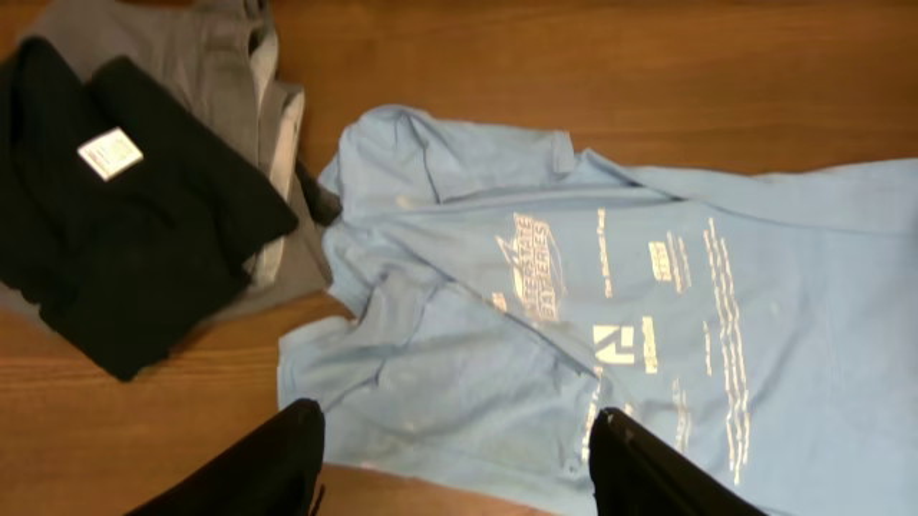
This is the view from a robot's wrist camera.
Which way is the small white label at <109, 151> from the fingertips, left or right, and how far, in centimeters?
27 cm left.
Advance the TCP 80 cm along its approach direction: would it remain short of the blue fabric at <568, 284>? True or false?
False.
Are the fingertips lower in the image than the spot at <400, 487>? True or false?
False.
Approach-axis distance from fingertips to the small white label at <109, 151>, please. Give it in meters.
0.28 m.
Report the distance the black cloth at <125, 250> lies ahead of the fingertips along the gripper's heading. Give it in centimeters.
25 cm.
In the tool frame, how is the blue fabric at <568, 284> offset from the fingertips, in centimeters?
11 cm right, 16 cm down, 35 cm forward.
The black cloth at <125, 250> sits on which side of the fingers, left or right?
Left.
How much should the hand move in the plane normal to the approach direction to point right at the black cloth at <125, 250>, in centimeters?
26 cm left, 8 cm down.
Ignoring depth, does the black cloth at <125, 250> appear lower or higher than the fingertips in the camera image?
Higher.
